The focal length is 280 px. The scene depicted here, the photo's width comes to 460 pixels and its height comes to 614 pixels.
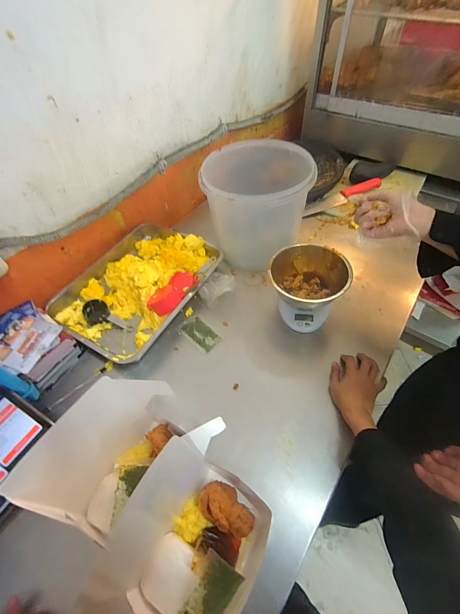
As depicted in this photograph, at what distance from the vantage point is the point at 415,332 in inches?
55.53

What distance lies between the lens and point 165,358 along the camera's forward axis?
622 mm

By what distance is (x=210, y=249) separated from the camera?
77.1 centimetres

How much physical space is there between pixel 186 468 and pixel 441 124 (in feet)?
3.524

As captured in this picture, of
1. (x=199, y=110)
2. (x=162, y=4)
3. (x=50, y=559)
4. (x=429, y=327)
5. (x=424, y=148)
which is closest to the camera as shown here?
(x=50, y=559)

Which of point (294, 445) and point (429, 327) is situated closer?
point (294, 445)

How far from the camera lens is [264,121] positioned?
3.326ft

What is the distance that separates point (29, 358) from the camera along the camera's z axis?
52.6cm

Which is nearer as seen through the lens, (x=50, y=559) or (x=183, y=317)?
(x=50, y=559)

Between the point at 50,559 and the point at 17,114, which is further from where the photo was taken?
the point at 17,114

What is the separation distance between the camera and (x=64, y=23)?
49.2 centimetres

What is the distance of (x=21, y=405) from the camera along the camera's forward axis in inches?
19.77

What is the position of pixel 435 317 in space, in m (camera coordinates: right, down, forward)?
(0.996, 0.050, 1.363)

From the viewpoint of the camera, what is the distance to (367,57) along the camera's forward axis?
936mm

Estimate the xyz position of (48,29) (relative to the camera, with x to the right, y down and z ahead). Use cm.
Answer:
(-31.1, -47.4, 48.1)

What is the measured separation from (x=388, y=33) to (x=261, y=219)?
1266mm

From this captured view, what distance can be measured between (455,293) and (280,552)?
156.0cm

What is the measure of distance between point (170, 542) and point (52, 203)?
680 millimetres

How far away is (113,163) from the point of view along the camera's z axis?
0.682m

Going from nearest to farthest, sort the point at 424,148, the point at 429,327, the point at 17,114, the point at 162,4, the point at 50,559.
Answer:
1. the point at 50,559
2. the point at 17,114
3. the point at 162,4
4. the point at 424,148
5. the point at 429,327

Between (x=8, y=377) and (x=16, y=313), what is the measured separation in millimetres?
149

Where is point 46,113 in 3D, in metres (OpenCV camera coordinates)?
(-0.348, -0.368, 0.534)

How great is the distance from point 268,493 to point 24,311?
586 millimetres
